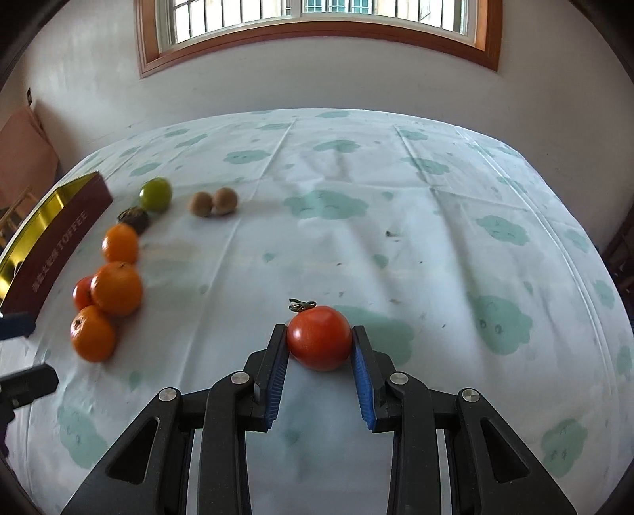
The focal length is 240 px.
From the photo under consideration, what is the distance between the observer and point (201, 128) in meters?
0.39

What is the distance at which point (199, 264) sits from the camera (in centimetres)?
16.0

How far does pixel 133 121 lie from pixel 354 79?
1112mm

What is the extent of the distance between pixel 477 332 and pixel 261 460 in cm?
13.7

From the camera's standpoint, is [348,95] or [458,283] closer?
[458,283]

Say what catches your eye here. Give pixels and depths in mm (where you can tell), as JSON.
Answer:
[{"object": "wood-framed window", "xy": [317, 28]}, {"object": "cloud-print tablecloth", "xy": [436, 237], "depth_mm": 175}, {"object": "pale wall", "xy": [317, 82], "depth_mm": 687}]

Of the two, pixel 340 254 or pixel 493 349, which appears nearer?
pixel 493 349

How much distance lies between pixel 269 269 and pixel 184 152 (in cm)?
29.5

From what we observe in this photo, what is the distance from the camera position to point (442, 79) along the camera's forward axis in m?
0.58

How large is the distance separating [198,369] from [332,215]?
0.479 ft

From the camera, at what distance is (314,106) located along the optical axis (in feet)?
2.49

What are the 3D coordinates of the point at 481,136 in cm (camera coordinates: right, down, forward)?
(36.4, -29.3, 39.3)

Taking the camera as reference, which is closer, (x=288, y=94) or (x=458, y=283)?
(x=458, y=283)

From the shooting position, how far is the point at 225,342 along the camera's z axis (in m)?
0.12

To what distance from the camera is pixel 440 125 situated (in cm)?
40.0

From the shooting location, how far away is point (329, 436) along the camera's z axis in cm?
9.2

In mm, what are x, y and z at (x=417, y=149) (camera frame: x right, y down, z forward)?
(142, -169, 296)

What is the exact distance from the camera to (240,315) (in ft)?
0.44
